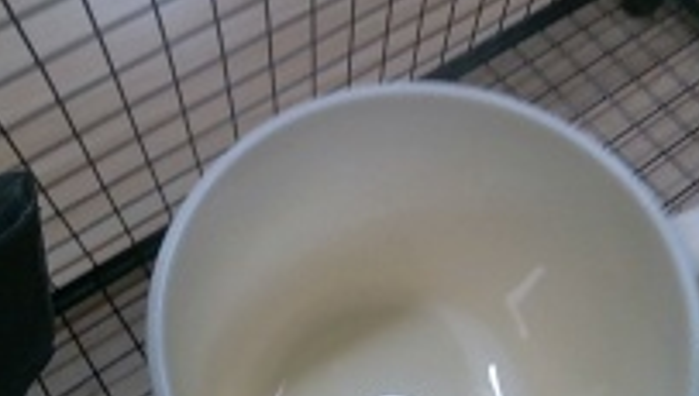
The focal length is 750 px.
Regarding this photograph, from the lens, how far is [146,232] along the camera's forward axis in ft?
0.758

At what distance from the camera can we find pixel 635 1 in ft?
0.908

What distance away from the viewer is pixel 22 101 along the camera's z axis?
0.256 m

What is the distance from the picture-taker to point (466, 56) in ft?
0.871

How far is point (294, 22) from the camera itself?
270mm

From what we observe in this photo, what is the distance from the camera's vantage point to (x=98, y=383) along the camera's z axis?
207 mm

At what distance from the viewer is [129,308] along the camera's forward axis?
0.218 meters

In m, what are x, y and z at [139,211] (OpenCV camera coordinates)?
(-0.066, 0.004, 0.234)

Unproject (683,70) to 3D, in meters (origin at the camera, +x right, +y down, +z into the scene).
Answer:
(0.118, -0.045, 0.265)

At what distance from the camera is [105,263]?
22.1 cm

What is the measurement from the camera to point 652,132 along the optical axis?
0.830ft

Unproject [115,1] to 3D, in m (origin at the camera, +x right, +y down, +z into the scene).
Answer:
(-0.088, -0.074, 0.278)
